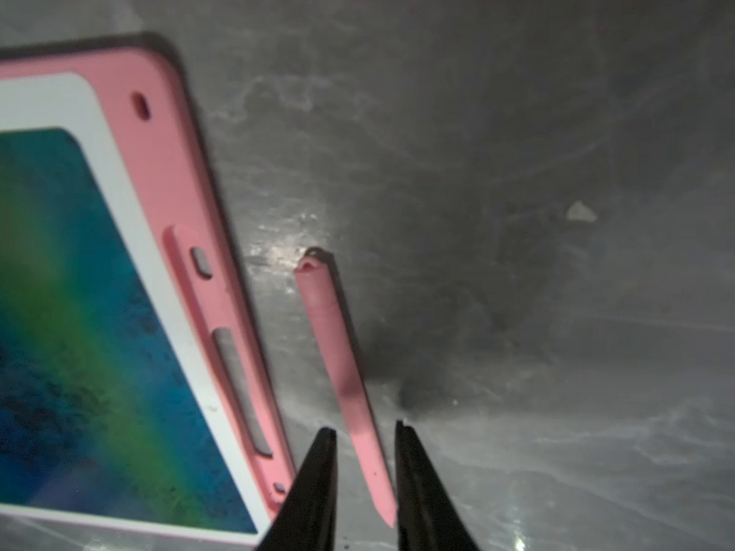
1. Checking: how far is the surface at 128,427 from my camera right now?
0.114 m
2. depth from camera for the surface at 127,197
0.072 m
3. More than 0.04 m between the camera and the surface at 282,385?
yes
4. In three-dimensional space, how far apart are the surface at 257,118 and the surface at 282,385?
0.076 m
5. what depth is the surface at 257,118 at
0.064 m
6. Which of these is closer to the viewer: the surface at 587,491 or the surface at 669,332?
the surface at 669,332
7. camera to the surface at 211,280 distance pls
0.083 m
